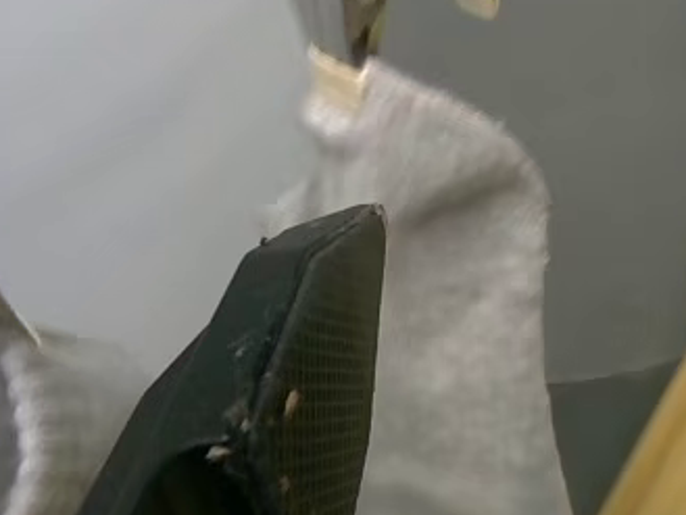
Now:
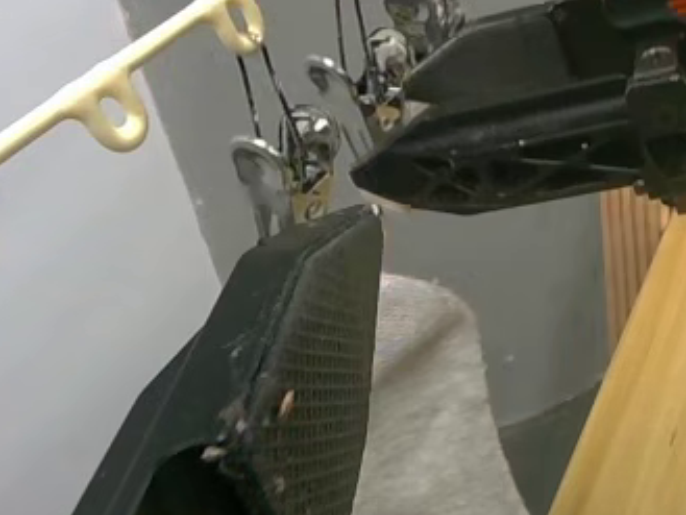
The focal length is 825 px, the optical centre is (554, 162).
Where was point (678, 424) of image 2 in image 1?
out of view
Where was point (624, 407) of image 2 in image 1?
out of view
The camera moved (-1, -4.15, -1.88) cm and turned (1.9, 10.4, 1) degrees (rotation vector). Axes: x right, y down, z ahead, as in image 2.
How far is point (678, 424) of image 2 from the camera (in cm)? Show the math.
Match in image 1: out of view, so can't triangulate
Depth ≈ 39.9 cm
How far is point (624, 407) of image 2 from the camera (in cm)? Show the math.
Match in image 1: out of view, so can't triangulate
Depth ≈ 40.9 cm
